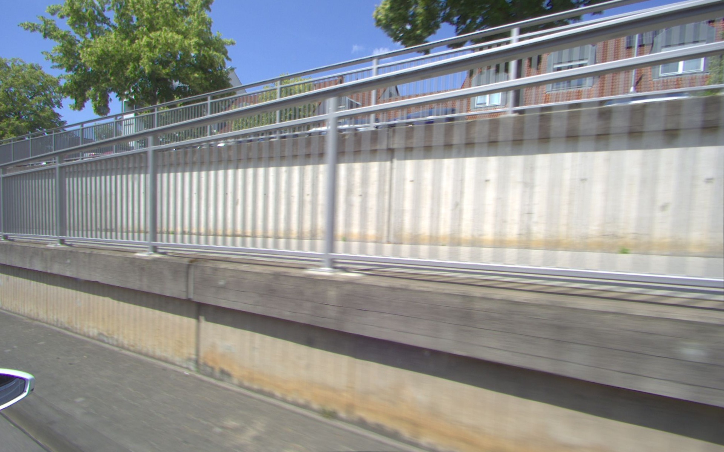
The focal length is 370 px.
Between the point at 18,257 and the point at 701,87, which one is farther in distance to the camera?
the point at 18,257

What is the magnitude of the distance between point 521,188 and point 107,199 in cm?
550

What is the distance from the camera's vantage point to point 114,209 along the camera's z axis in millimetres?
4603

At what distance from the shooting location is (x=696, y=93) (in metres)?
1.58

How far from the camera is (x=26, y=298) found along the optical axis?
589 centimetres

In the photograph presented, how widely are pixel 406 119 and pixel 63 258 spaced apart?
5020mm

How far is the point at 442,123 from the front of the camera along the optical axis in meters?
2.24

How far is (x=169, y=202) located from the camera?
385 cm

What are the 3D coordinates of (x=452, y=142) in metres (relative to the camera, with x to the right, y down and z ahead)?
(1.39, -1.35, 5.73)

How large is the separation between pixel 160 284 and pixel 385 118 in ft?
8.95

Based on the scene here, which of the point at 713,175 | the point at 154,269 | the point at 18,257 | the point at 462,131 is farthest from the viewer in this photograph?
the point at 18,257

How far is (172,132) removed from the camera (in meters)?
3.81

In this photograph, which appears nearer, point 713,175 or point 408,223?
point 713,175

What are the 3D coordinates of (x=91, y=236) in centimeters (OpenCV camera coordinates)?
(-352, 5, 481)

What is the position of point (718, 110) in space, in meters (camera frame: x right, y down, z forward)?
(3.96, -1.31, 4.11)

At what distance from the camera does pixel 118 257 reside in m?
4.09

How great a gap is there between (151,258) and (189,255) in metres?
0.39

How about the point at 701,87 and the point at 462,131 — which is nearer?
the point at 701,87

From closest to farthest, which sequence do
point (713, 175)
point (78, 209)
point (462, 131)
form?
point (462, 131), point (713, 175), point (78, 209)

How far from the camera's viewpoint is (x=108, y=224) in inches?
181

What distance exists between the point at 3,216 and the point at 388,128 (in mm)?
7857

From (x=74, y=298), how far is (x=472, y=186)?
5783 mm

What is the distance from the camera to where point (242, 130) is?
10.4 feet
